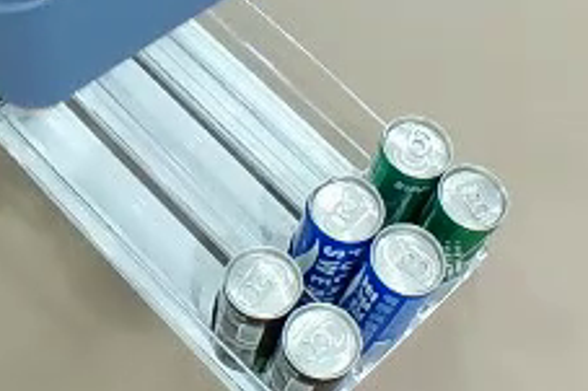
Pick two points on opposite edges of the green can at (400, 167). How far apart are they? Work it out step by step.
Actual size ~ 4.5 cm
Opposite edges: (377, 155), (434, 185)
Size in the image = sqrt((434 - 377)**2 + (185 - 155)**2) = 64 px
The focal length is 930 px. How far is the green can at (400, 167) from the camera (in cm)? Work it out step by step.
Depth = focal length * actual size / size in the image = 930 * 4.5 / 64 = 65.4 cm
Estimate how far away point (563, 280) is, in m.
0.76
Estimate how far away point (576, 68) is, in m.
0.87
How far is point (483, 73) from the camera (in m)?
0.85
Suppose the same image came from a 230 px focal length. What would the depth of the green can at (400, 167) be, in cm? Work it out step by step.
Depth = focal length * actual size / size in the image = 230 * 4.5 / 64 = 16.2 cm
